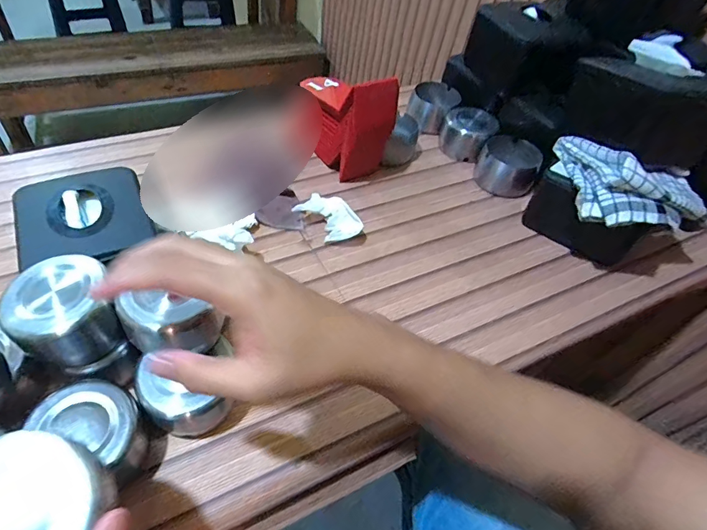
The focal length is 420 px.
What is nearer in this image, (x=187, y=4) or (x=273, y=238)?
(x=273, y=238)

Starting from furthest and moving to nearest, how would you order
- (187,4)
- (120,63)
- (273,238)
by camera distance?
(187,4) → (120,63) → (273,238)

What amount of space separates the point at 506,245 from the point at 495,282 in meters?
0.075

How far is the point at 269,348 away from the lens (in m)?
0.228

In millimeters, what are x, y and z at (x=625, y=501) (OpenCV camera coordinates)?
(173, 152, 293)

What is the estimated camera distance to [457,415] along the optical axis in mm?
297

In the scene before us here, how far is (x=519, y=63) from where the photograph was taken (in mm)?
616

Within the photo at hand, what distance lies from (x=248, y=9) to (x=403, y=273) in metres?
2.095

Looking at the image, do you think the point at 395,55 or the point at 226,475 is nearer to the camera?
the point at 226,475

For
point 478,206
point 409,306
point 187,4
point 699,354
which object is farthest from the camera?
point 187,4

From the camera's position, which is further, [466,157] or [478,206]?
[466,157]

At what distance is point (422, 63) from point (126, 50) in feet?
3.163

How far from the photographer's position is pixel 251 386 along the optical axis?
0.228 metres

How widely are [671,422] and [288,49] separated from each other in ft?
5.010

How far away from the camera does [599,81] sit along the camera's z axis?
530 mm

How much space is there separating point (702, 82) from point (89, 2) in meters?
2.684

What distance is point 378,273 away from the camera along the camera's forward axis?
0.502 metres

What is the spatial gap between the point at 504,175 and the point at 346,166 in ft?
0.722

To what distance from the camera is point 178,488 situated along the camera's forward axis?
320 mm

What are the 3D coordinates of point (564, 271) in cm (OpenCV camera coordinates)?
(25.4, 0.8, 54.5)

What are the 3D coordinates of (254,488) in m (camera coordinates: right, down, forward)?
(-0.080, 0.180, 0.336)

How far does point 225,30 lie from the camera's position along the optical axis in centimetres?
165.0

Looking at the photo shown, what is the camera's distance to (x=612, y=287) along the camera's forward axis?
0.546m
